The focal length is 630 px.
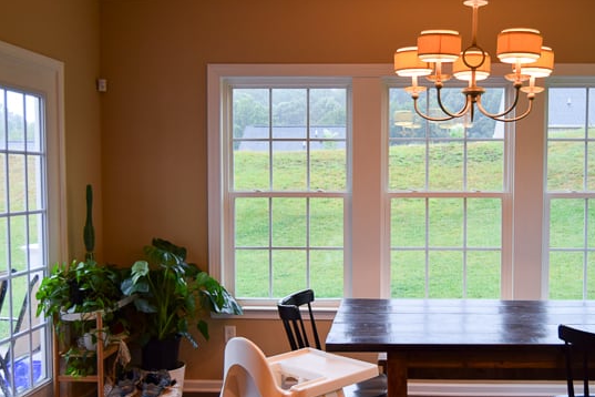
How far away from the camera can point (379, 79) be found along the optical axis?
401 centimetres

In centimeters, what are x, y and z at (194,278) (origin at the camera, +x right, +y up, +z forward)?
(-66, -52, 409)

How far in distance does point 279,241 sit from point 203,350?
0.88m

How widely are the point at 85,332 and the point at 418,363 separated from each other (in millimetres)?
2080

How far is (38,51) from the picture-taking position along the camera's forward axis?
355 cm

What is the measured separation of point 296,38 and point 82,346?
2.26 meters

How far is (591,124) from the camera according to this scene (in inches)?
155

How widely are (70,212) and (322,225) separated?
1.55m

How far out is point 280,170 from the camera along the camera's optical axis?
4.23 metres

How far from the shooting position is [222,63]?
4137 mm

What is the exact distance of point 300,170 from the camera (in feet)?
13.8

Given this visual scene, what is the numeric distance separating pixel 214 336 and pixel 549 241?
2.29 m

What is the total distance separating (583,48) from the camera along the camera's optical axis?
384cm

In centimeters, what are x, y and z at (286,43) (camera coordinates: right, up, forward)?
(-7, 99, 409)

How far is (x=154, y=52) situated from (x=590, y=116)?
2855mm

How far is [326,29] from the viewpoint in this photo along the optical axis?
13.3 feet

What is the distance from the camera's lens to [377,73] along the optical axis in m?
3.99

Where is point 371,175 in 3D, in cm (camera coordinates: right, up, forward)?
(48, 15, 404)
